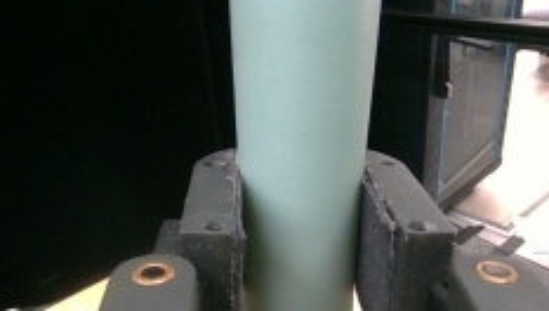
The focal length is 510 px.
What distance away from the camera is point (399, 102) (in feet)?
4.911

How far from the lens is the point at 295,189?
0.088 metres

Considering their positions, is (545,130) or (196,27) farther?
(545,130)

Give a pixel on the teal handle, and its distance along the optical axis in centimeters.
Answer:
(307, 133), 8.5 centimeters

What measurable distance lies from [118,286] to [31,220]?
1.261m

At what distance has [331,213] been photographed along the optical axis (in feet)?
0.295

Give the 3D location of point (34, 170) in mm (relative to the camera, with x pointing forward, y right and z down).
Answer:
(1165, -554, 36)

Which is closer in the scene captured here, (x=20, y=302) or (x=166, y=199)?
(x=20, y=302)

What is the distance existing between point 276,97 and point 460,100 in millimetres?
1840

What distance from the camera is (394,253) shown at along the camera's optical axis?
78 millimetres

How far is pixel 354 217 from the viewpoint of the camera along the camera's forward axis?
0.094 metres

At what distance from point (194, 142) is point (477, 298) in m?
1.390

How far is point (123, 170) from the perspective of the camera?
4.322 ft

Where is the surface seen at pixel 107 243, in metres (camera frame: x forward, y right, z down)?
(1.347, -0.446, 0.236)

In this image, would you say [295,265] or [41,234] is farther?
[41,234]

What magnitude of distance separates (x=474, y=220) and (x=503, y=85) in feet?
1.808

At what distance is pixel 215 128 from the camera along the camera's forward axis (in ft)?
4.823

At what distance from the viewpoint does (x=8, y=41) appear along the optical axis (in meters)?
1.058
